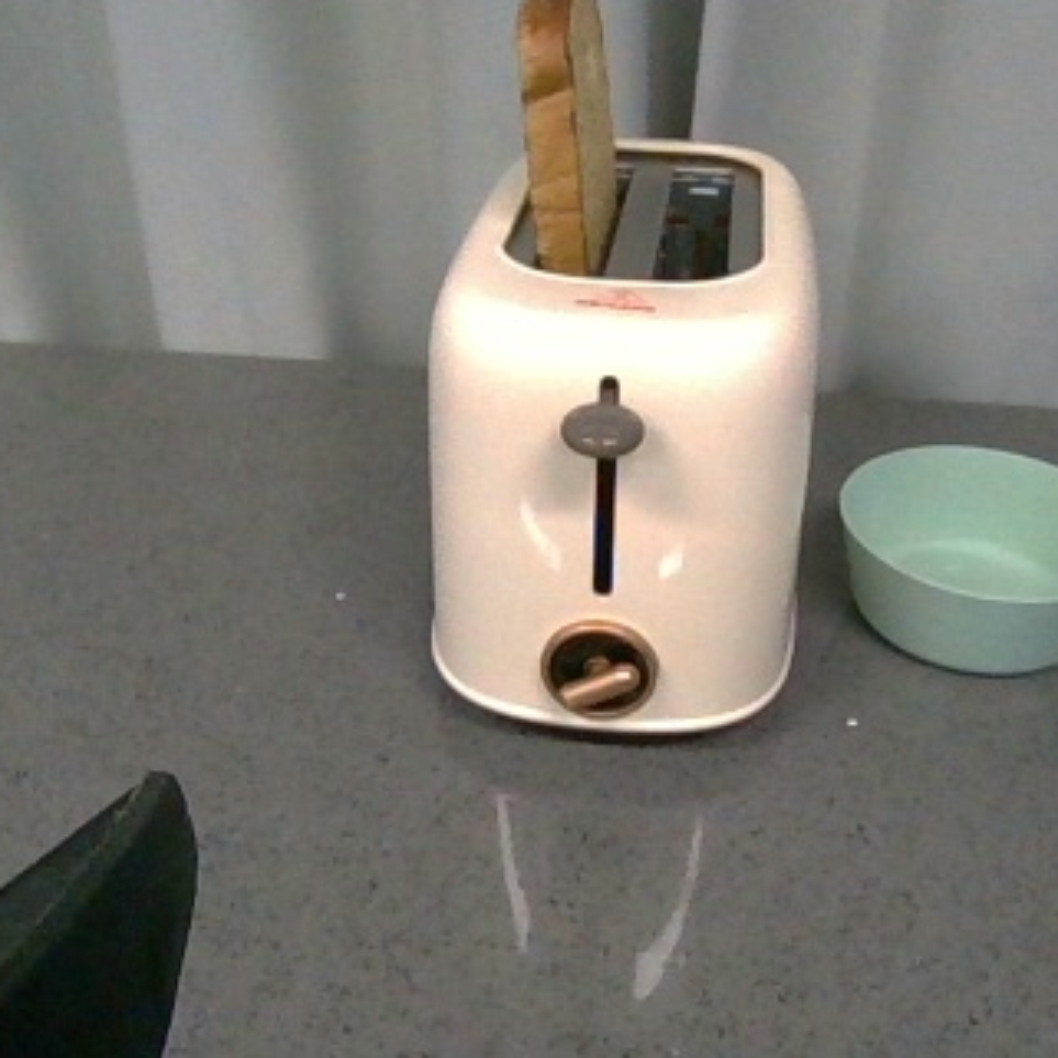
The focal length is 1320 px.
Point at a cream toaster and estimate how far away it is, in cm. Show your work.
Pixel: (624, 410)
Edge pixels: (430, 438), (809, 438)
Size in the image = 809 - 430 = 379 px
True size ≈ 12.1 cm
Depth = focal length × true size / size in the image = 1320 × 12.1 / 379 = 42.1 cm
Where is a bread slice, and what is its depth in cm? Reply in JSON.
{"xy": [565, 80], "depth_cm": 42.3}
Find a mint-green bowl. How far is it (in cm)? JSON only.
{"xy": [990, 558], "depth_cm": 58.8}
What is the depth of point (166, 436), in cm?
68.2
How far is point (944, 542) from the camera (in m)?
0.592
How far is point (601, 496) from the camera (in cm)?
40.3
